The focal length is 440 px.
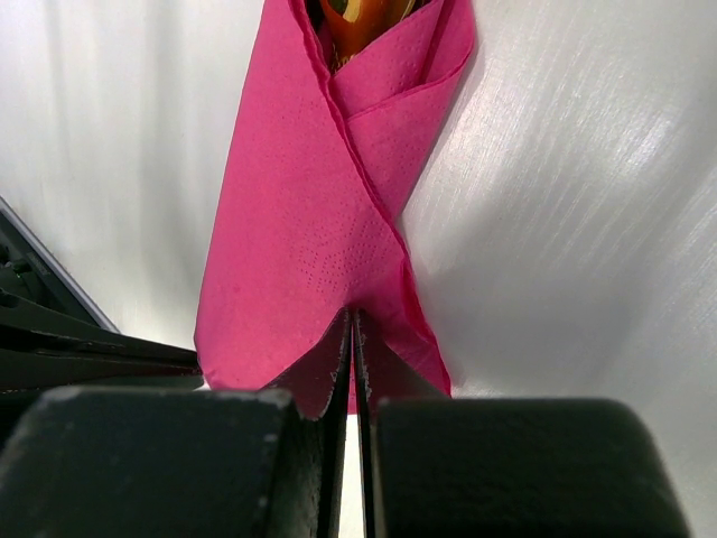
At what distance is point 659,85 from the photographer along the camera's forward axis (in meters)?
0.085

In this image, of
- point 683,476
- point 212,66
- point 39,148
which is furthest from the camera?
point 39,148

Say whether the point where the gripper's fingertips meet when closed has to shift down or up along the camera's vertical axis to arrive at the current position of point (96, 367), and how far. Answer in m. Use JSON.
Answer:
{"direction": "down", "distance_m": 0.019}

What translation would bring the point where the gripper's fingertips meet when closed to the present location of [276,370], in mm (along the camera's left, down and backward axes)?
(30, 22, -22)

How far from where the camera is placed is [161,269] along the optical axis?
0.232 meters

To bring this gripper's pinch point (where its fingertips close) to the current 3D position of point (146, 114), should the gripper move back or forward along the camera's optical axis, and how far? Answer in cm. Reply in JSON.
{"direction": "forward", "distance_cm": 5.2}

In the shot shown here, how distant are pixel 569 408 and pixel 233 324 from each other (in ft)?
0.517

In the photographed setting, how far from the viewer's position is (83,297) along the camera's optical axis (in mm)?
316

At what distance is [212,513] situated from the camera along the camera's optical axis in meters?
0.028

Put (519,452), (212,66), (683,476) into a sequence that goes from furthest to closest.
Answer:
(212,66), (683,476), (519,452)

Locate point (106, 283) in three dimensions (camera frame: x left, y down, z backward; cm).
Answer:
(16.6, 1.0, -28.5)

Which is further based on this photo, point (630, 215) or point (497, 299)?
point (497, 299)

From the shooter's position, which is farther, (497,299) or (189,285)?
(189,285)

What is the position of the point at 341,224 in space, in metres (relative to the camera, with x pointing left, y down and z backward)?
(0.006, -0.013, -0.135)

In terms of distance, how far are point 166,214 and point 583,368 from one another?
19.0 centimetres

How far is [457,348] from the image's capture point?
0.428 ft

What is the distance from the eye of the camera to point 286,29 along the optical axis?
12.6cm

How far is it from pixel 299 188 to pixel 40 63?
229 millimetres

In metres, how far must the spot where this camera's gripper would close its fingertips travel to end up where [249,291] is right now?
0.043

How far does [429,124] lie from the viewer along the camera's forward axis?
114 millimetres

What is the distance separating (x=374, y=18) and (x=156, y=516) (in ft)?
0.394

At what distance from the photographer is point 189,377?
0.197 metres

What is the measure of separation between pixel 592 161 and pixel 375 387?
67 mm

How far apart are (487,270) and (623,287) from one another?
0.032m

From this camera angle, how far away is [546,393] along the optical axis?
11.7cm

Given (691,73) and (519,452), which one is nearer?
(519,452)

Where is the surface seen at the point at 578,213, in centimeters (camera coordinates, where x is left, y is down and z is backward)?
(-5.0, -1.3, -10.0)
